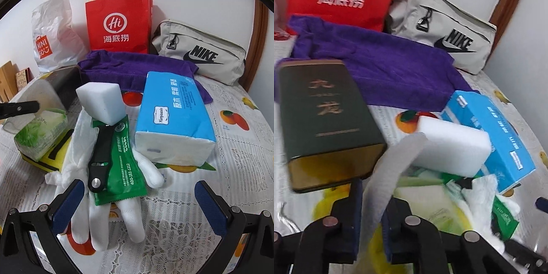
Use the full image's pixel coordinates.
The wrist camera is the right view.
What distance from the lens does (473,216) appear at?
0.173 m

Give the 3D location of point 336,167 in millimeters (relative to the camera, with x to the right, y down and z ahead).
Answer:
(-57, 24, 141)

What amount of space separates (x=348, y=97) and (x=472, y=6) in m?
0.683

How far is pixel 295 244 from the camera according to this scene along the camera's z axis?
0.059 meters

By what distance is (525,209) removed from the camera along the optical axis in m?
0.265

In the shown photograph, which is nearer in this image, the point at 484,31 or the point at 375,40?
the point at 375,40

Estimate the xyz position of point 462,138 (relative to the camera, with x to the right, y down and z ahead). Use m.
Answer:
(0.052, 0.001, 0.190)

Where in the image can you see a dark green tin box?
(327, 118)

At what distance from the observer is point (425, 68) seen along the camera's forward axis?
0.415 meters

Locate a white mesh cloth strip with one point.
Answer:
(394,168)

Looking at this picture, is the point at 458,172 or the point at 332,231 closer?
the point at 332,231

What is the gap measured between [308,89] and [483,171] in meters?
0.228

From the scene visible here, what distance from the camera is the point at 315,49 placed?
0.287 metres

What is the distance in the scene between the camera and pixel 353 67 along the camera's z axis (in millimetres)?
291

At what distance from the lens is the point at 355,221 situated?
7.7cm

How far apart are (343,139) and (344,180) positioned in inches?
2.20

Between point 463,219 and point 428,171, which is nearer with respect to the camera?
point 463,219

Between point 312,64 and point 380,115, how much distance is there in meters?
0.114

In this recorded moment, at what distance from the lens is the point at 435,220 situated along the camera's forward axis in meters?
0.129
